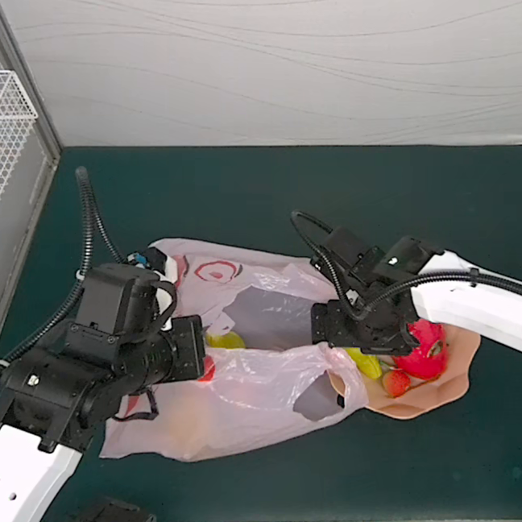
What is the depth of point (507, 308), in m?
0.547
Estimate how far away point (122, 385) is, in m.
0.513
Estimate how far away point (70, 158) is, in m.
1.249
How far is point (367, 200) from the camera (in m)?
1.168
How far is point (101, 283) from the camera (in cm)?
52.6
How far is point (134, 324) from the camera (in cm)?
54.5
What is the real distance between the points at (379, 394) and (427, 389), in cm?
7.2
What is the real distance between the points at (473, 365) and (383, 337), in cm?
22.1
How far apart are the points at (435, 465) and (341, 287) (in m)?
0.336
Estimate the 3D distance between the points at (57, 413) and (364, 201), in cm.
79.1
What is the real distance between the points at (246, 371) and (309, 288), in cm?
16.6
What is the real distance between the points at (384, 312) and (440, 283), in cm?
8.0
